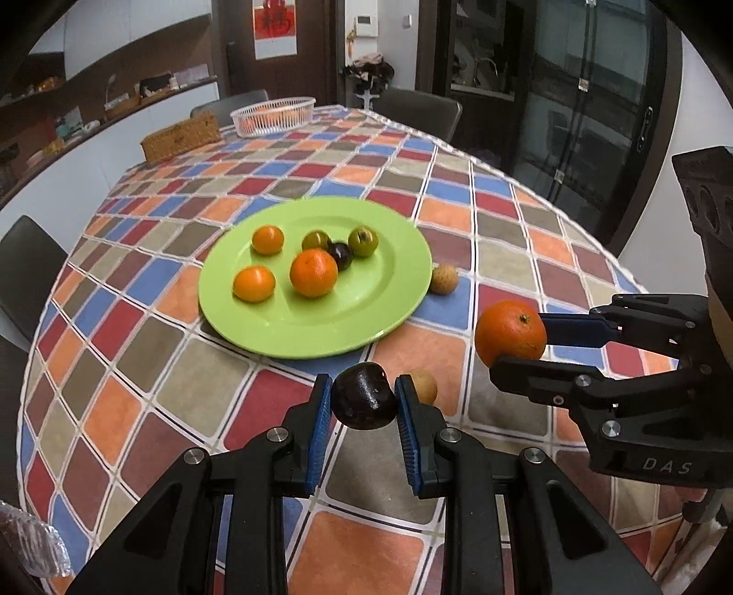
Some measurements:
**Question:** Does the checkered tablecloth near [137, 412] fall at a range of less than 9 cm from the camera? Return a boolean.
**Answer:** False

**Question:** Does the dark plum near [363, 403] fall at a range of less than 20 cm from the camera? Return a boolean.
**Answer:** True

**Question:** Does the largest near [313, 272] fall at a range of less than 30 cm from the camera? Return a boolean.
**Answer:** True

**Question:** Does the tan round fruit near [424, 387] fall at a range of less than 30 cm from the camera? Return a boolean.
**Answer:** True

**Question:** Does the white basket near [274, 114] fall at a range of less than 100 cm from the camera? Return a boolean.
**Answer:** True

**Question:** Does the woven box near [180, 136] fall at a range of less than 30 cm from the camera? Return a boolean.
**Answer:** False

